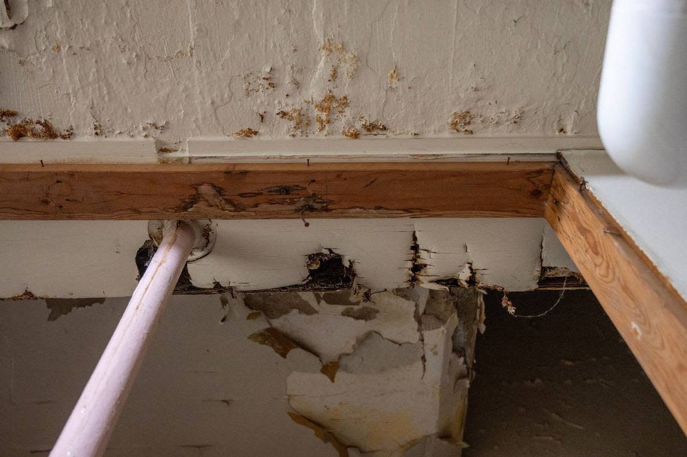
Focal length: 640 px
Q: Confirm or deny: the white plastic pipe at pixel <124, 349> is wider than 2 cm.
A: Yes
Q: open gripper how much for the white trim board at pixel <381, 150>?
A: 2.2 cm
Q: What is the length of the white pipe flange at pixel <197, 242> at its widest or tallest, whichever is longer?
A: 7.7 cm
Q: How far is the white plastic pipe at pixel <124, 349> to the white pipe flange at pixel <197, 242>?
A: 18.8 cm
